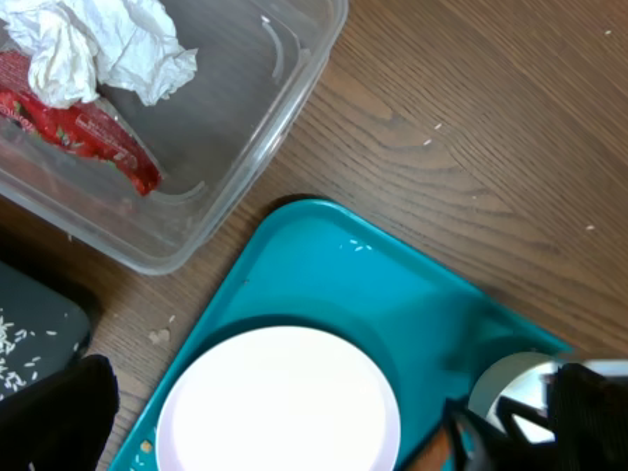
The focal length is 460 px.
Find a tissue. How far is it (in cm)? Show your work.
Pixel: (89, 23)
Endpoints: (10, 37), (175, 37)
Apparent size = 175 - 10 = 165 px
True size ~ 9.8 cm
Depth = focal length * true size / apparent size = 460 * 9.8 / 165 = 27.3 cm
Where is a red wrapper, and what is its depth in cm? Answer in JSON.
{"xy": [79, 128], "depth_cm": 28.7}
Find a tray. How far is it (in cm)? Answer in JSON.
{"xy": [325, 275], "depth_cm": 35.8}
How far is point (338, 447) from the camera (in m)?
0.374
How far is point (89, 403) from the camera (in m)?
0.086
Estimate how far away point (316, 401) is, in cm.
36.5
